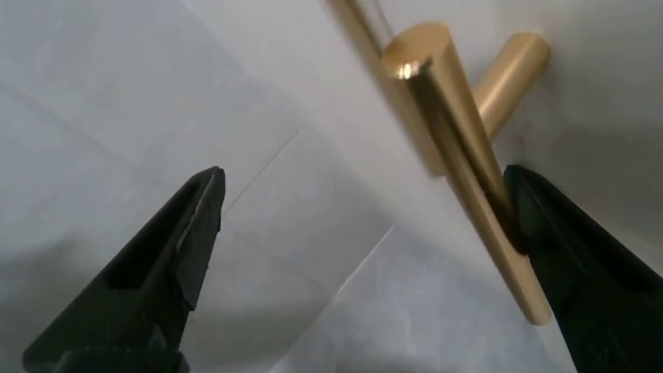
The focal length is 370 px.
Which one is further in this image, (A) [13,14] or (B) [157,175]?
(B) [157,175]

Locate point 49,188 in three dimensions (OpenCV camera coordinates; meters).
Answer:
(-0.342, 0.003, 0.449)

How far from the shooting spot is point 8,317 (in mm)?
501

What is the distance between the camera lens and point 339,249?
75.8 centimetres

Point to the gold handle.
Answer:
(451, 133)

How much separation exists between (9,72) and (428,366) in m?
0.764

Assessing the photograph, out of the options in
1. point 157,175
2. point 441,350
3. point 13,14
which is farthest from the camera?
point 441,350

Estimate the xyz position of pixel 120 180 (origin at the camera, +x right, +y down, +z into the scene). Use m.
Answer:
(-0.276, -0.007, 0.485)

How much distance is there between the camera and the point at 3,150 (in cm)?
41.0

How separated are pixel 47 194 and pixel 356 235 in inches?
20.32

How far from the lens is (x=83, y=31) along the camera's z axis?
1.301 ft

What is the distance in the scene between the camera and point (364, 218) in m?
0.748

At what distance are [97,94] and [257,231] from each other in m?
0.310

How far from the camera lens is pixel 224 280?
2.130ft

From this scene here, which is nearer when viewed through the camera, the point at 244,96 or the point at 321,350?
the point at 244,96

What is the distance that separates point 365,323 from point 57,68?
713mm

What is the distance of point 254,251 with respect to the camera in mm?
650

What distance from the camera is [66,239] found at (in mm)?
486
